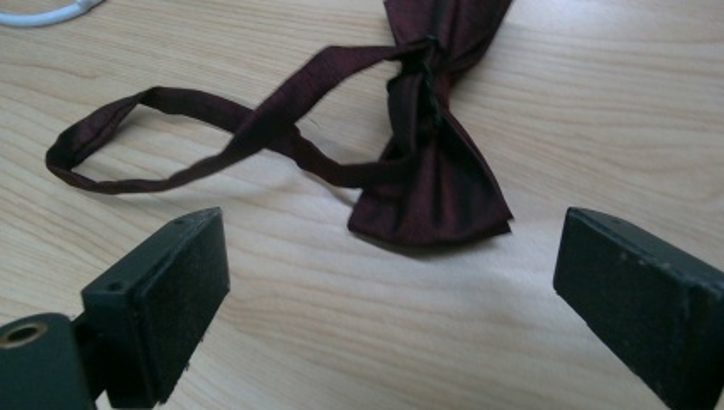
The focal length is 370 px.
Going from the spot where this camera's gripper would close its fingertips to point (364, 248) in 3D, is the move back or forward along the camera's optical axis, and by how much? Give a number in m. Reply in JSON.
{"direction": "forward", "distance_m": 0.033}

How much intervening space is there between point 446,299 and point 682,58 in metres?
0.137

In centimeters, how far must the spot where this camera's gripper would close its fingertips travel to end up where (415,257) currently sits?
3.5

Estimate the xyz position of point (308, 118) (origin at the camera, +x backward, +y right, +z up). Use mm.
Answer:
(-167, -24, 39)

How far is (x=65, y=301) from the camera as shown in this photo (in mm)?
158

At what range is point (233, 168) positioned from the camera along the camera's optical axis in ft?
0.542

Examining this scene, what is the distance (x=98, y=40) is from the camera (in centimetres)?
20.1

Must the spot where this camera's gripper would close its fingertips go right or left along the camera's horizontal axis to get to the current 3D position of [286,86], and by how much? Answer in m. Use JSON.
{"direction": "left", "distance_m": 0.035}

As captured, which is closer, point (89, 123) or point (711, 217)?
point (711, 217)

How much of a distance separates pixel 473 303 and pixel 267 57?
146 mm

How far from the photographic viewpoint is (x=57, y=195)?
0.575 feet

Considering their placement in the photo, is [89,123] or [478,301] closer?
[478,301]

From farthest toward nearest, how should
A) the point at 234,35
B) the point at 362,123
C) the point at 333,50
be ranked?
the point at 234,35 → the point at 362,123 → the point at 333,50

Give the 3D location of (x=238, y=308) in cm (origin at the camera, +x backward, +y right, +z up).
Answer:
(-14.6, -4.8, -4.1)

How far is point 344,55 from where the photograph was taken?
0.126 meters

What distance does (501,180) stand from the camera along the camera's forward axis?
14.6 centimetres

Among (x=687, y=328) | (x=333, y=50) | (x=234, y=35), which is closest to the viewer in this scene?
(x=687, y=328)

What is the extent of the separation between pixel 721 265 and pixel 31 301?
0.885ft

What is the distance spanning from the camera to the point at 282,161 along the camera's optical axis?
0.533 ft

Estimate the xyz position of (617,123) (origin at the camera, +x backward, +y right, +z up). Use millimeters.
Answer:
(-146, 101, 32)

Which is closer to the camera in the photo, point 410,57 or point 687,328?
point 687,328

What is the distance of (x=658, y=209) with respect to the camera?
135 millimetres

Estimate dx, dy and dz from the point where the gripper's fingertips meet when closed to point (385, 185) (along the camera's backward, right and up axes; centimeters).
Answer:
(-2.8, 0.0, 1.4)

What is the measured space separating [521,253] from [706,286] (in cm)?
7.8

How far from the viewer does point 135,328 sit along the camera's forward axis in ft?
0.199

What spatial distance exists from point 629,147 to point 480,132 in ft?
0.184

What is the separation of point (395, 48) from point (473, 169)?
5.1cm
